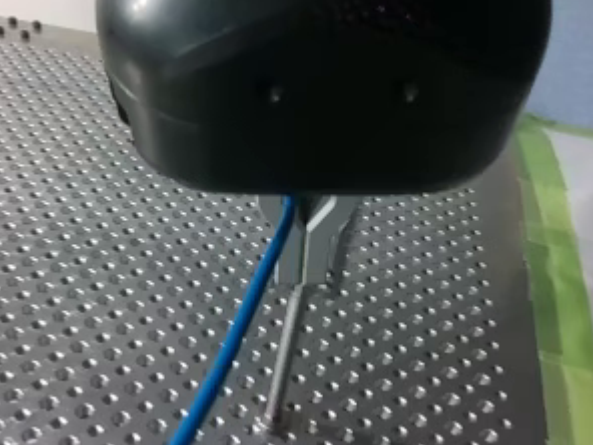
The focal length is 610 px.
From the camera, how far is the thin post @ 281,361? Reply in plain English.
The thin post @ 281,361 sits about 29.8 cm away.

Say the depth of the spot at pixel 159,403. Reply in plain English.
It's 32.8 cm away.

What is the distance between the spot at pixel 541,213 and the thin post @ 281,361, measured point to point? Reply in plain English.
Approximately 32.8 cm.

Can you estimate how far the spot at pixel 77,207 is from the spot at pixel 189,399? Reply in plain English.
roughly 19.1 cm

